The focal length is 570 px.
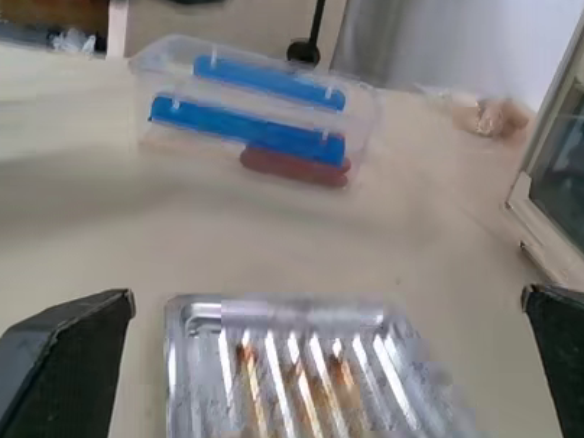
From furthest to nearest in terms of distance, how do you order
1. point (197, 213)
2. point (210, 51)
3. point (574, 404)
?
point (210, 51) → point (197, 213) → point (574, 404)

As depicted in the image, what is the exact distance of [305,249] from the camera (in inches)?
16.21

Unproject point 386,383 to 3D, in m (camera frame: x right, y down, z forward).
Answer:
(0.049, 0.085, 0.288)

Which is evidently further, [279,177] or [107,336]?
[279,177]

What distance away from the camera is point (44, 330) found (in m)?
0.07

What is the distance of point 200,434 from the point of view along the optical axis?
0.23 m

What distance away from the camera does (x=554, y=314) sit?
0.09 m

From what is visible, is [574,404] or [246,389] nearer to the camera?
[574,404]

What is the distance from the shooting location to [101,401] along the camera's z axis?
3.33 inches

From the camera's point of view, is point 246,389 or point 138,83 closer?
point 246,389

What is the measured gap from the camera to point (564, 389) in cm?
8.4

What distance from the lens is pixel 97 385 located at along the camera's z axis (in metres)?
0.08

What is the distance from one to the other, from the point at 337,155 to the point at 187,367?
0.26m

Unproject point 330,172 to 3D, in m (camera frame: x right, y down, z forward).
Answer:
(0.032, -0.038, 0.483)

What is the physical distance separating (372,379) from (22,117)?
37.4 cm

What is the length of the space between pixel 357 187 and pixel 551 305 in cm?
44.4

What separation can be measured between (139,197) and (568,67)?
0.33 metres

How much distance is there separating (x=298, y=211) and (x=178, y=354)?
0.22 m

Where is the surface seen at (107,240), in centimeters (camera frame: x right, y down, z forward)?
(-11.4, 1.4, 35.5)

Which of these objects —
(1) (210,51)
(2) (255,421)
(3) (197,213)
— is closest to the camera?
(2) (255,421)

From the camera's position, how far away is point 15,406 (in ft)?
0.20

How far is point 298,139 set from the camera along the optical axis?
46.8 centimetres

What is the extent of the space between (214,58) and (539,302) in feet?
1.57
